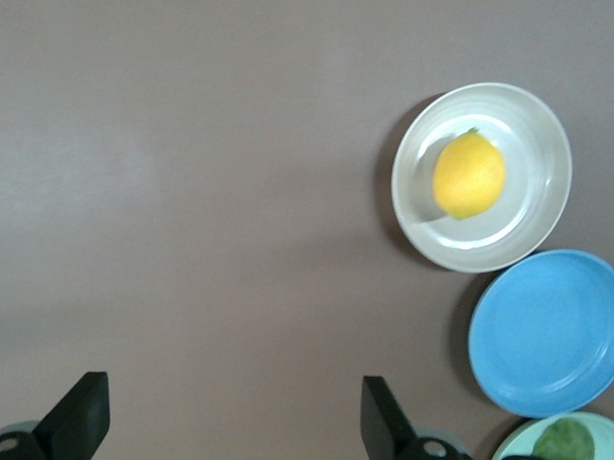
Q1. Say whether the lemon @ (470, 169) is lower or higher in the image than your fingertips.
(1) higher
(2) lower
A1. 1

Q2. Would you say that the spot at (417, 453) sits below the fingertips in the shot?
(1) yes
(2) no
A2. 1

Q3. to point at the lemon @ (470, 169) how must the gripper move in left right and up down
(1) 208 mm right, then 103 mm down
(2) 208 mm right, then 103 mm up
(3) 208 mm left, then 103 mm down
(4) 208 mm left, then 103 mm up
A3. 2

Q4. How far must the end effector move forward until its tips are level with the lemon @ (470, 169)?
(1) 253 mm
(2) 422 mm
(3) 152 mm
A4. 1

